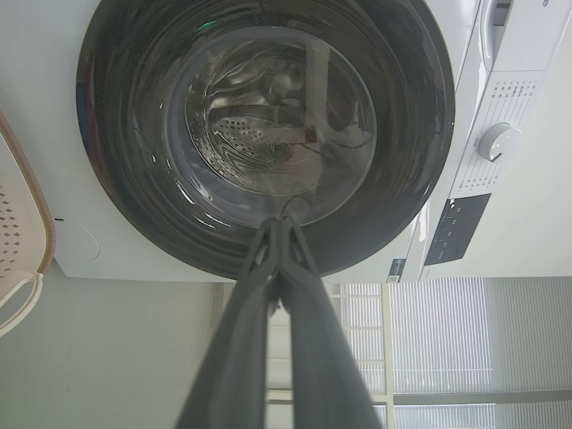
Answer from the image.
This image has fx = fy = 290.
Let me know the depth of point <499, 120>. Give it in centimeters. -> 40.6 cm.
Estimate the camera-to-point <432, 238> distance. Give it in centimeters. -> 52.5 cm.
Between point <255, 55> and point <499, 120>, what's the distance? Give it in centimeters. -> 36.0 cm.
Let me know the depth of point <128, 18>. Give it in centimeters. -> 30.9 cm.
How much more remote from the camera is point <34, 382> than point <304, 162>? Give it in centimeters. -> 9.7 cm.
